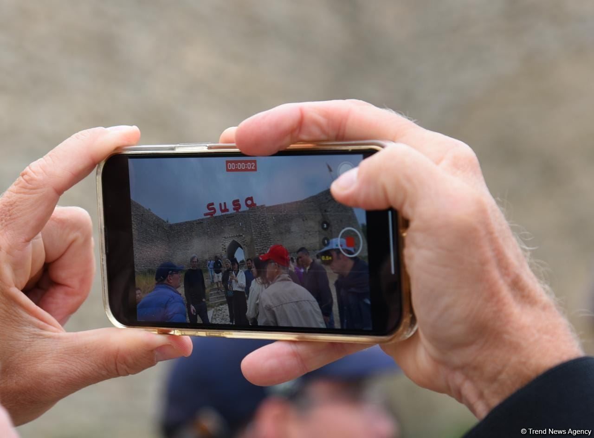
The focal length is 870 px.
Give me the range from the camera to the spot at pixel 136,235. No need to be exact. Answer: 38 centimeters.
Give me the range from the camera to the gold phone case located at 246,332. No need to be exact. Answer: 37 centimeters.
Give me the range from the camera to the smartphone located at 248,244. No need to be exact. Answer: 36 centimeters.
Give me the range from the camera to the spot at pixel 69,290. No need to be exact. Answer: 42 centimeters.
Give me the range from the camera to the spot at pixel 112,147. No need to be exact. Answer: 37 centimeters.
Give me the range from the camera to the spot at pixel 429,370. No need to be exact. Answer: 36 centimeters.
